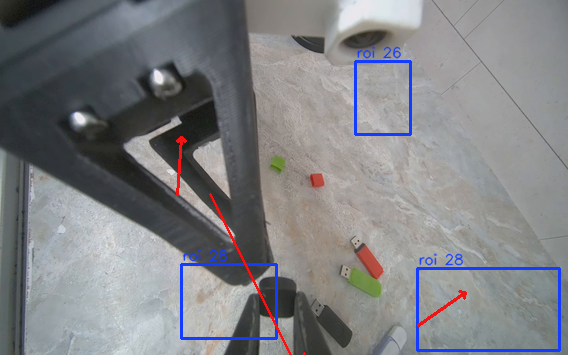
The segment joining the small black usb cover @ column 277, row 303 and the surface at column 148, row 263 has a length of 178 millimetres.
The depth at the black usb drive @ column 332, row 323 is 220 millimetres.
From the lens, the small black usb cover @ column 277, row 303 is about 87 millimetres away.
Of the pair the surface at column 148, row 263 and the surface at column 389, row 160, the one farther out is the surface at column 389, row 160.
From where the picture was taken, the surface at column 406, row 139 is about 371 millimetres away.
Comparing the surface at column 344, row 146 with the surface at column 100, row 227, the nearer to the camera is the surface at column 100, row 227.
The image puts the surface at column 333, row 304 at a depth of 234 millimetres.
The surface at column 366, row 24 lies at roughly 71 millimetres from the camera.
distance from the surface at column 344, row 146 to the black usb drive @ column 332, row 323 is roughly 235 millimetres
